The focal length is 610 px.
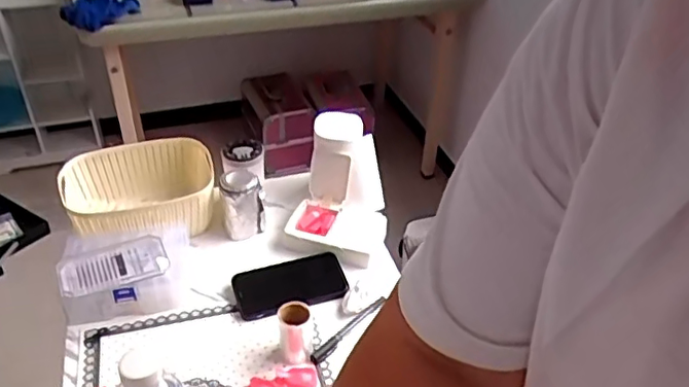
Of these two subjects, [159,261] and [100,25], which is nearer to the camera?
[159,261]

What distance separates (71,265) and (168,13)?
1.093 m

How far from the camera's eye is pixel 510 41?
6.595 ft

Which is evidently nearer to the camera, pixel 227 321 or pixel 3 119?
pixel 227 321

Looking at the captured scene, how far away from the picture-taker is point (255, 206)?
2.944 feet

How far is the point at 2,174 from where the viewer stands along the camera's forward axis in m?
2.223

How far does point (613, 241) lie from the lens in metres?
0.259

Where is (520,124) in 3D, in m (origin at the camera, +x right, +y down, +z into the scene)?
(0.084, -0.033, 0.292)

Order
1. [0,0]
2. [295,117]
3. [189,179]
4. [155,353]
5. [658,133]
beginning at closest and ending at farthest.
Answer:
1. [658,133]
2. [155,353]
3. [189,179]
4. [0,0]
5. [295,117]

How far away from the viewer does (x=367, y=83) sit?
99.71 inches

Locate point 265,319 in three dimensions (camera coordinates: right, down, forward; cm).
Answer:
(-10.2, 16.3, 79.6)

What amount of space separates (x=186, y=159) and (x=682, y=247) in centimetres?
85.1

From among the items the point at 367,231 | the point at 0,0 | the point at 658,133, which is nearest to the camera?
the point at 658,133

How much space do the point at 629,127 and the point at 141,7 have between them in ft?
5.353

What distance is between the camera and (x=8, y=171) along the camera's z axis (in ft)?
7.324

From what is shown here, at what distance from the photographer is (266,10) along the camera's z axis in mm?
1690

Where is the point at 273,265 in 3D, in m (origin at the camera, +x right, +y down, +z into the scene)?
(-0.100, 0.100, 0.857)

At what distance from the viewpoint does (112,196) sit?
972 mm

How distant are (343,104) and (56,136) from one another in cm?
105.2

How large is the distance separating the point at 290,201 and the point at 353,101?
1.290 meters

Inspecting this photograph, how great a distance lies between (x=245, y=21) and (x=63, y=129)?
95.6cm

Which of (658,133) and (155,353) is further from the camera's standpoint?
(155,353)

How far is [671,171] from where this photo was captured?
0.234 m
